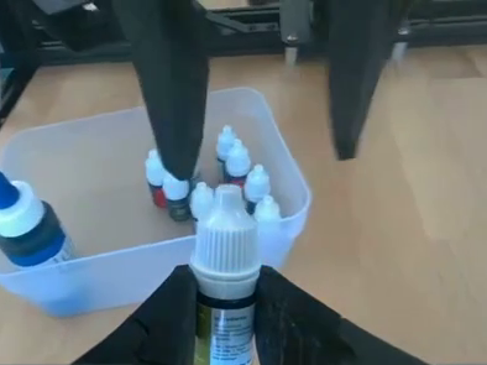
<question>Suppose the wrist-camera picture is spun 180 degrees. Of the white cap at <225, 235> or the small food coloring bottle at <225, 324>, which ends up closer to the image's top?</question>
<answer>the small food coloring bottle</answer>
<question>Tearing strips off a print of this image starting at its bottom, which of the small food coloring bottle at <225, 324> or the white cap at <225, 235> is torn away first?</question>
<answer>the small food coloring bottle</answer>
